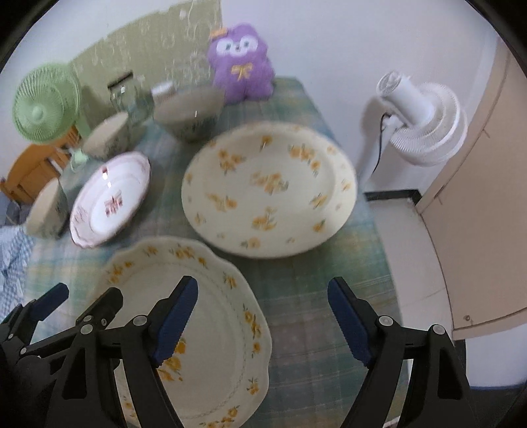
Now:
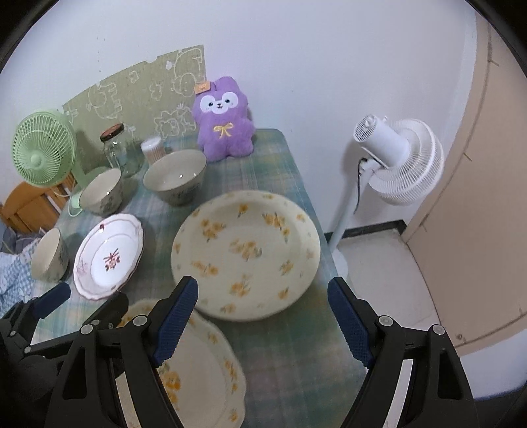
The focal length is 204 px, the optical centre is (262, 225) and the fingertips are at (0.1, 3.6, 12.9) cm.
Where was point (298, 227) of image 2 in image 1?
[330, 160]
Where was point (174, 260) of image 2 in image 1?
[184, 193]
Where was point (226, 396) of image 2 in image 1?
[245, 359]
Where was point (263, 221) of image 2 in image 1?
[289, 154]
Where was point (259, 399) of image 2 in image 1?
[283, 364]
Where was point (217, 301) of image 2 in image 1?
[236, 235]
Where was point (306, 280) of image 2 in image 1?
[343, 213]
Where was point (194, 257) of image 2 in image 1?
[209, 190]
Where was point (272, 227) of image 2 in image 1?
[299, 159]
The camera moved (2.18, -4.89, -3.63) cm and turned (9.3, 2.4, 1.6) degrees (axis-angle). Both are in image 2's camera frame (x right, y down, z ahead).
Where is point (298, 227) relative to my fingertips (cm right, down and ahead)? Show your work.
Match in image 1: (330, 160)
Lens distortion: too large to triangulate
Depth: about 28.7 cm
Right of the camera = (x - centre x) * depth / focal length = (298 - 262) * 28.7 / 204 = 5.1 cm
Down from the camera = (y - centre y) * depth / focal length = (227 - 225) * 28.7 / 204 = 0.3 cm
From the fingertips = (right, down, depth) - fingertips = (5.1, 0.3, 28.7) - (0.1, 3.6, 12.9) = (5.0, -3.3, 15.8) cm
Would the fingertips close on that exact spot? no
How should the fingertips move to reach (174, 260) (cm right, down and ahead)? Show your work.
Match in image 1: (184, 193)
Lens distortion: too large to triangulate
Depth: about 26.0 cm
Right of the camera: about -12.2 cm
Down from the camera: about 4.9 cm
From the fingertips = (right, down, depth) - fingertips = (-12.2, 4.9, 26.0) - (0.1, 3.6, 12.9) = (-12.3, 1.3, 13.1) cm
Would the fingertips close on that exact spot? no
